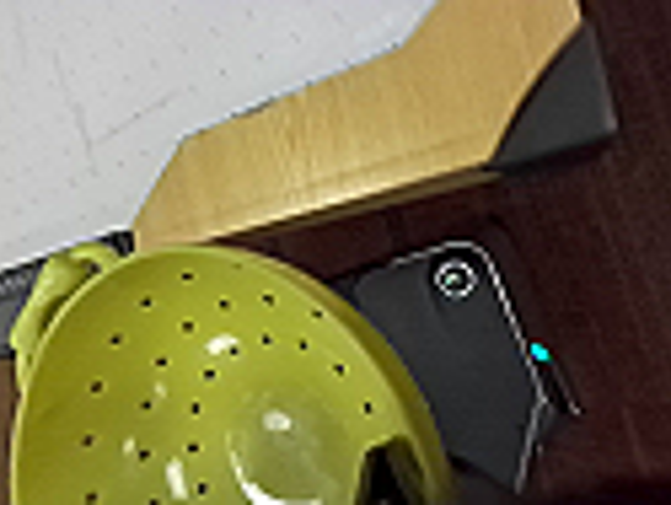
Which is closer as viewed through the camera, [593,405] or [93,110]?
[93,110]

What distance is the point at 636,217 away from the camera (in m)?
0.85

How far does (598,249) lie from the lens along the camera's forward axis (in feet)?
2.87

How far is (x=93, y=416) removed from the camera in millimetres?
159

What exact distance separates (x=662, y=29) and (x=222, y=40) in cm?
81.3

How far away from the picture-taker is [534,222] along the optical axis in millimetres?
918

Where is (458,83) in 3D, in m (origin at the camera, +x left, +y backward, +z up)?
(-0.059, -0.233, 0.081)

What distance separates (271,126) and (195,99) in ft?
0.20

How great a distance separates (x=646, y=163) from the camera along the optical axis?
833 mm

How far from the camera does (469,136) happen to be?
0.781ft

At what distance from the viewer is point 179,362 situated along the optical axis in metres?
0.17

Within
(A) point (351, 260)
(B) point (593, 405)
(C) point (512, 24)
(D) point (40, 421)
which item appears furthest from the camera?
(A) point (351, 260)

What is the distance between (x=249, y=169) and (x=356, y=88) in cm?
8.7

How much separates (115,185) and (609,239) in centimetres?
82.7

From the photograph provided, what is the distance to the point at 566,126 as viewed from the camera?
219mm

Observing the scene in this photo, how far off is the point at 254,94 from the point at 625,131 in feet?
2.64

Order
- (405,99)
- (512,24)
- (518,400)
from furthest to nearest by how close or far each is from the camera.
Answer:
(518,400) → (405,99) → (512,24)

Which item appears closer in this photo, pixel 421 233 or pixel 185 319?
pixel 185 319

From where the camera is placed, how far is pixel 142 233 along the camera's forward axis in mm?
359

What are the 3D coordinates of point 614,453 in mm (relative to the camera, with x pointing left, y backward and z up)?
(-527, -912, -381)

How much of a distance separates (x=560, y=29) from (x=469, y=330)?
55.1 cm

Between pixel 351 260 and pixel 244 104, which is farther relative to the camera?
pixel 351 260

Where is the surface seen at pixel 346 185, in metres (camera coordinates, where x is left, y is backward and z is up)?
(-0.006, -0.273, 0.038)
